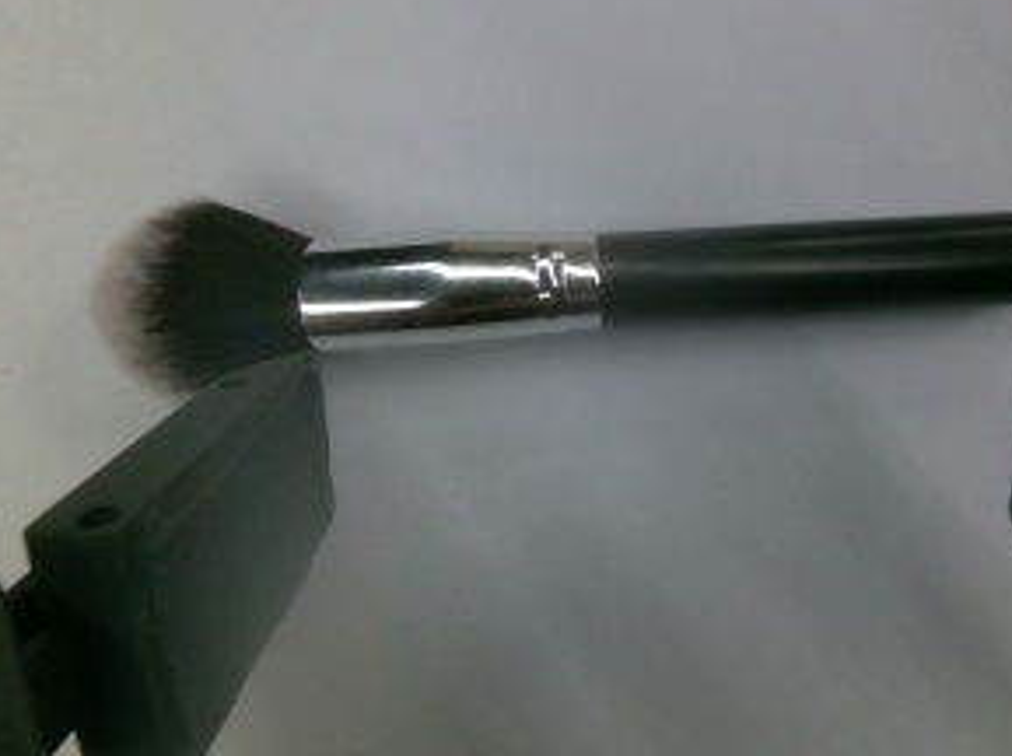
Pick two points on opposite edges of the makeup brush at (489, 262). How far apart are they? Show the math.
Physical size ~ 13.8 cm
Opposite edges: (112, 303), (917, 217)
Size in pixels = sqrt((917 - 112)**2 + (303 - 217)**2) = 810 px
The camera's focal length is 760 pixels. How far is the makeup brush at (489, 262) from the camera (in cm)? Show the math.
Depth = focal length * physical size / size in pixels = 760 * 13.8 / 810 = 12.9 cm
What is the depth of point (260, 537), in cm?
7.6
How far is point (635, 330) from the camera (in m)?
0.145
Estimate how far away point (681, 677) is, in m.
0.141
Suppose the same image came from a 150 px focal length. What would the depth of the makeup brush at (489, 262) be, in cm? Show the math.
Depth = focal length * physical size / size in pixels = 150 * 13.8 / 810 = 2.6 cm
